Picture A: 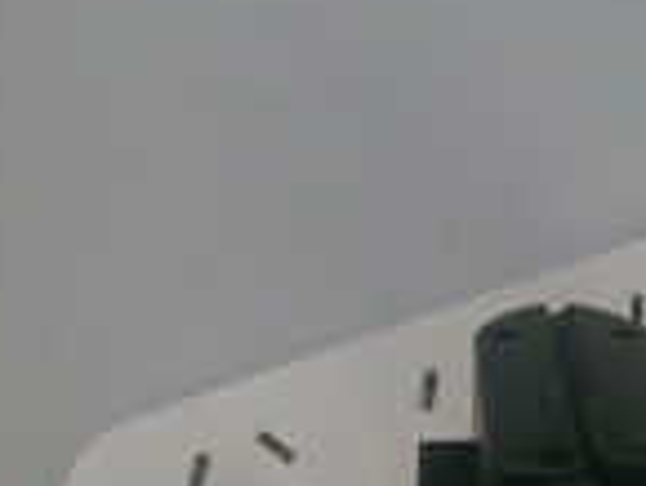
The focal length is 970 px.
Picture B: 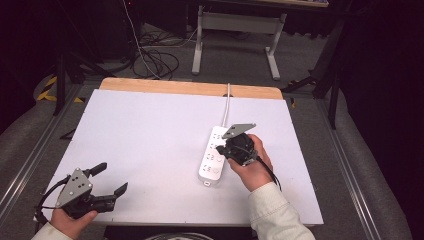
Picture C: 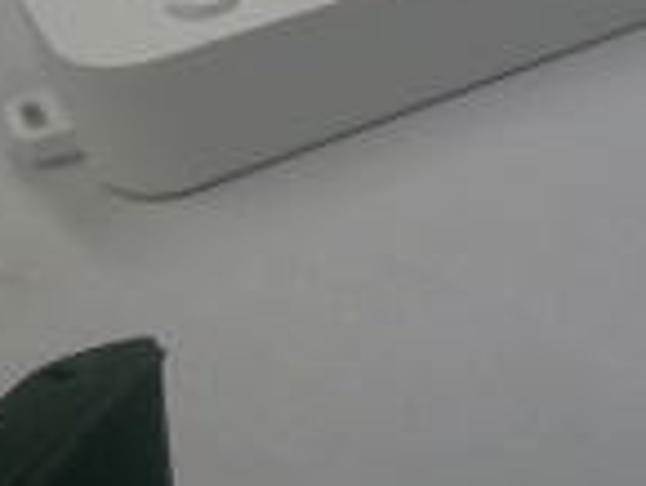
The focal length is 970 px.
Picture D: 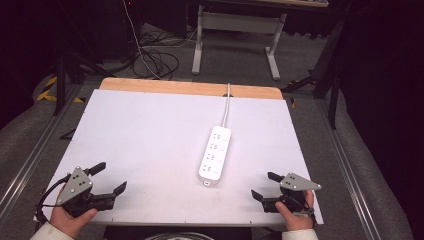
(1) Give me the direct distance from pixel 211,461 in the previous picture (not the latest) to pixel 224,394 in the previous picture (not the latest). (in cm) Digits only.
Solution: 1.4
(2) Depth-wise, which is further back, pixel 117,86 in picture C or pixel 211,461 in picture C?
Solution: pixel 117,86 in picture C
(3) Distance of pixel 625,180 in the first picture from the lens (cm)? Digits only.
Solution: 22.7
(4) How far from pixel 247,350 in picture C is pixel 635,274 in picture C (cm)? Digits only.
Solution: 7.2
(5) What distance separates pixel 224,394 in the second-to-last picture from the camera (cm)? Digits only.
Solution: 16.6
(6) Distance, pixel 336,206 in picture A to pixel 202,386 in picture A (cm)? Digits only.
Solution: 5.2
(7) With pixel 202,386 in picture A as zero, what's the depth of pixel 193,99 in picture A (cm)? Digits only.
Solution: 3.8
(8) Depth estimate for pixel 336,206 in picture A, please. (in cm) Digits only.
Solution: 22.8
